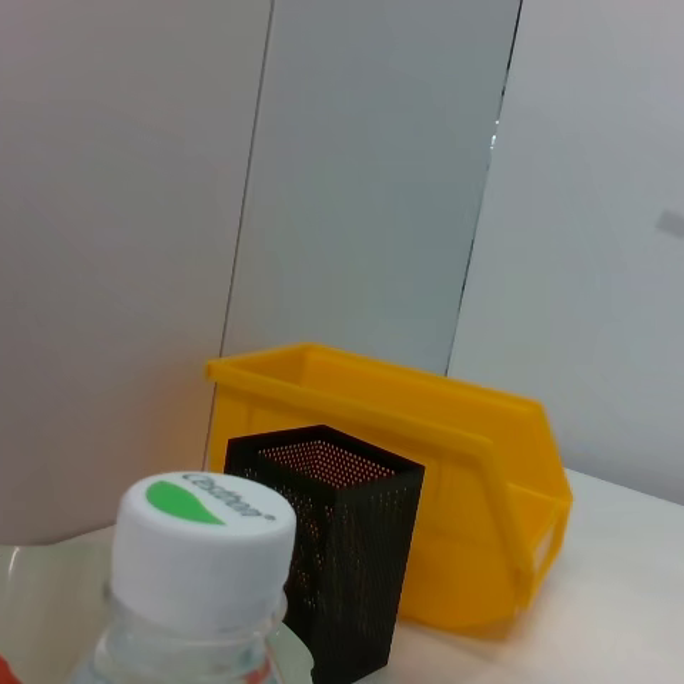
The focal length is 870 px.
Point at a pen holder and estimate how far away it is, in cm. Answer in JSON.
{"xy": [354, 492], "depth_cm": 39.1}
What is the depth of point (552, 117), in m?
0.918
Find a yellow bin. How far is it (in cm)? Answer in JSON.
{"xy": [496, 490], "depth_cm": 46.9}
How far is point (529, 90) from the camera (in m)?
0.924
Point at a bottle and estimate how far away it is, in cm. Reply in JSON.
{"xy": [204, 540], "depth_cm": 14.8}
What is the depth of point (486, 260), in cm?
96.2
